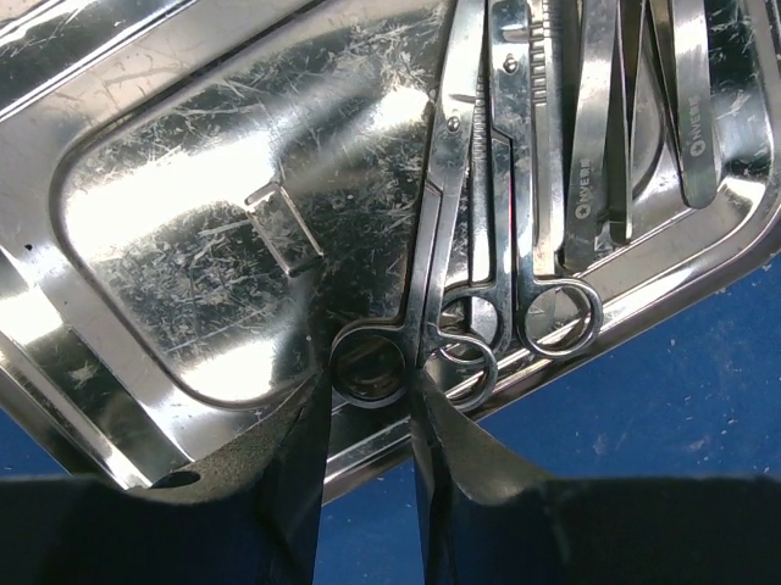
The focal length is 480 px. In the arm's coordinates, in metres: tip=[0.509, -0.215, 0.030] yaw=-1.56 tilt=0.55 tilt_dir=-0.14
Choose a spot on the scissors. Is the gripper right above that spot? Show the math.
Scissors: at (413, 335)
Where the gripper would land: (371, 371)
Gap right in the picture ≈ 0.013 m
Gap up in the picture ≈ 0.013 m
Picture right, in the arm's axes = (cos(yaw), sin(yaw)) = (cos(-1.56), sin(-1.56)) = (0.011, -1.000)
Picture up, in the arm's axes = (-sin(yaw), cos(yaw)) = (1.000, 0.011)
Move = gap right · picture right + gap up · picture up = 0.013 · (0.011, -1.000) + 0.013 · (1.000, 0.011) = (0.013, -0.013) m
New position = tip + move = (0.509, -0.215) + (0.013, -0.013) = (0.522, -0.228) m
Length of the move = √(0.013² + (-0.013)²) = 0.018 m
Lined up (within 0.02 m)? 0.018 < 0.02, so yes
